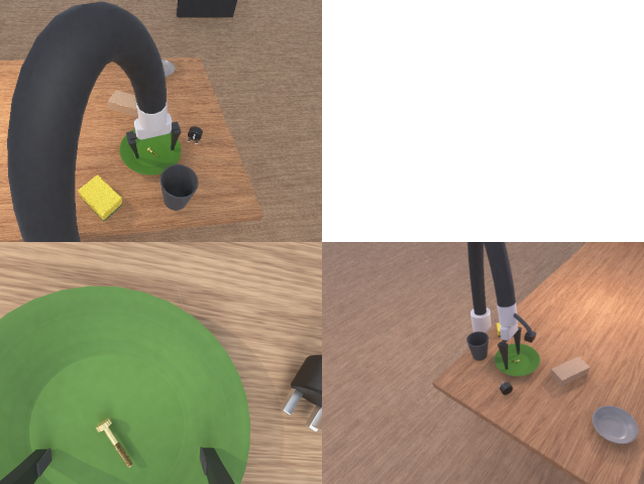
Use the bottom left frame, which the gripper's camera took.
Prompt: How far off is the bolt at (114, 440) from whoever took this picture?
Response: 13.1 centimeters.

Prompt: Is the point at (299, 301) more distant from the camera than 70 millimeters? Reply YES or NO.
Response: YES.

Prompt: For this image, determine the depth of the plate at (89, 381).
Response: 13.5 centimeters.

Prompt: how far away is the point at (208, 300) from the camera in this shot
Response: 14.5 centimeters.

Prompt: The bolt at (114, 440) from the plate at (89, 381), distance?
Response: 3.7 centimeters.

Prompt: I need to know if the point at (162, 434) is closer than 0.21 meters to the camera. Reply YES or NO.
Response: YES.

